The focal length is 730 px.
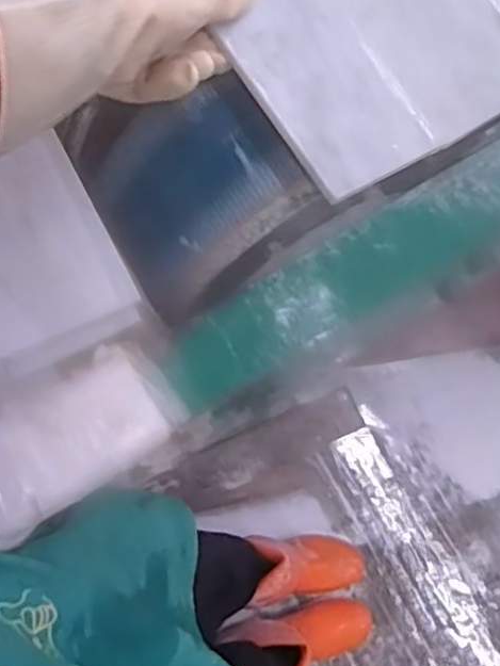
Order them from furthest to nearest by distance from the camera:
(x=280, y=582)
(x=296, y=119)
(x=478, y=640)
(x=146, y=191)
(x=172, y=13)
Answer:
(x=478, y=640) > (x=280, y=582) > (x=146, y=191) > (x=296, y=119) > (x=172, y=13)

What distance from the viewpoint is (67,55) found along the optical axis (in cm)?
39.3

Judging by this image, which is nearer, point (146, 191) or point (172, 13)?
point (172, 13)

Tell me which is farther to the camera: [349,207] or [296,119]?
[349,207]

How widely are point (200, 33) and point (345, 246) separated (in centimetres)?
17.7

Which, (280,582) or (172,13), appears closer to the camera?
(172,13)

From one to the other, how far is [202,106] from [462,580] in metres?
0.93

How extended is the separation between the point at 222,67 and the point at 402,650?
96.3 centimetres

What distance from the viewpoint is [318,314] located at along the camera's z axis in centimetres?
51.7

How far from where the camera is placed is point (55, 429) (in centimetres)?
46.5

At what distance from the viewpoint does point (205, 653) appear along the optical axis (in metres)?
0.61

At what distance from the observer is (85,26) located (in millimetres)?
398

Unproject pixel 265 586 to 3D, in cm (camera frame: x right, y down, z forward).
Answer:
(2.0, 34.8, 98.1)

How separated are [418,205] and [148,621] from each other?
394mm

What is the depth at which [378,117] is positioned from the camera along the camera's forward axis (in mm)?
526

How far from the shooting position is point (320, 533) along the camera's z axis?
1163mm

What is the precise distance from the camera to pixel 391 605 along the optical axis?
45.84 inches

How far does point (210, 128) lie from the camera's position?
1.796ft

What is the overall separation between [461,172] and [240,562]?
587 mm

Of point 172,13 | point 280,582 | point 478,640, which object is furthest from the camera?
point 478,640

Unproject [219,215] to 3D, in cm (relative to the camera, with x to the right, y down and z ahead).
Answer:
(-2.4, -8.5, 54.5)

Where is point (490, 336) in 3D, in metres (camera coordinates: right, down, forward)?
(0.397, 0.009, 1.249)

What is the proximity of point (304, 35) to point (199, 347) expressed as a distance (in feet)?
0.78
